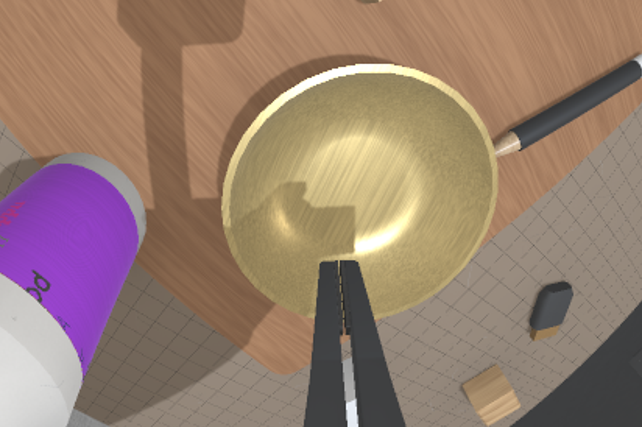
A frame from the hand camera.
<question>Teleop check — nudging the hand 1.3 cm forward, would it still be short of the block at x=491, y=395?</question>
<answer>Yep</answer>
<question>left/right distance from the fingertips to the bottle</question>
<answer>Left: 8.4 cm</answer>
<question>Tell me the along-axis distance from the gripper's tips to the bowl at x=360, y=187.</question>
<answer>6.6 cm</answer>
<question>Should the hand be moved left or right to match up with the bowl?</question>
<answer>Right</answer>
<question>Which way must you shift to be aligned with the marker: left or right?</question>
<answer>Right</answer>
